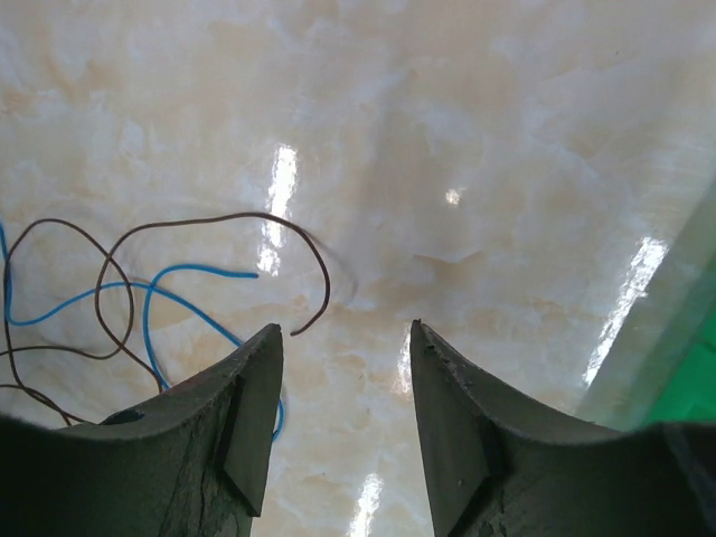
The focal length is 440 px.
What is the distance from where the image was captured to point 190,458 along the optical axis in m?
0.062

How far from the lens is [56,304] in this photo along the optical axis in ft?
0.796

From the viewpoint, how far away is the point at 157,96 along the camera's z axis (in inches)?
7.78

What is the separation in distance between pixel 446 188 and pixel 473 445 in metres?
0.118

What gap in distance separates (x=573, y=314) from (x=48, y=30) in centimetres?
26.7

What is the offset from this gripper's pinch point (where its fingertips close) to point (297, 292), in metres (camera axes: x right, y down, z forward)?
(-0.024, -0.011, 0.051)

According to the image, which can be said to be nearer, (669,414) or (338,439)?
(669,414)

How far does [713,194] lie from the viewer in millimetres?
147

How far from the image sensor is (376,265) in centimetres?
18.6

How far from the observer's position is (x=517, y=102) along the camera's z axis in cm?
15.8

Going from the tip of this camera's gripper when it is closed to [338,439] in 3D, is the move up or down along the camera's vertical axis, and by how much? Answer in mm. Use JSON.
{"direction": "down", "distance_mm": 60}

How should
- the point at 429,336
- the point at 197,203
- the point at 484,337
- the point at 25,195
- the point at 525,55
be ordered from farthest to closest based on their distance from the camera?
the point at 25,195
the point at 197,203
the point at 484,337
the point at 525,55
the point at 429,336

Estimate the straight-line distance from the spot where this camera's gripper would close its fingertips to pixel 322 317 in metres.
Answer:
0.051

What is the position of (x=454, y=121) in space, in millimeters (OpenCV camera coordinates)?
(37, -57, 165)

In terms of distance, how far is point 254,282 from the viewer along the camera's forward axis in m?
0.204

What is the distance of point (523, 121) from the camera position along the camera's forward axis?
0.159 meters

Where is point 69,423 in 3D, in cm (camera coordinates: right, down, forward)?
(-17.3, 9.1, 26.0)

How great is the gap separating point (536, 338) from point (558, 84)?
0.095 metres

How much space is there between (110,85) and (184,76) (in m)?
0.041

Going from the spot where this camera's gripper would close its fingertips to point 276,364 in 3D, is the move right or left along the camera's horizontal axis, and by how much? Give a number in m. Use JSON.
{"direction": "left", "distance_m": 0.021}

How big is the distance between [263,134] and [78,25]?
0.105 metres

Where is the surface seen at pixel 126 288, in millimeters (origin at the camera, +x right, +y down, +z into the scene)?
(-120, 8, 226)

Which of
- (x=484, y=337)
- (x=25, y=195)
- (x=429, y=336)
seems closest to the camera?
(x=429, y=336)

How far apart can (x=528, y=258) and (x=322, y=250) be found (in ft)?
0.277

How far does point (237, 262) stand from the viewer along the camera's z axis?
20.5 centimetres

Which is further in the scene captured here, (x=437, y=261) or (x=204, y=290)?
(x=204, y=290)

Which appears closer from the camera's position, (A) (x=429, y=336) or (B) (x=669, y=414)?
(A) (x=429, y=336)
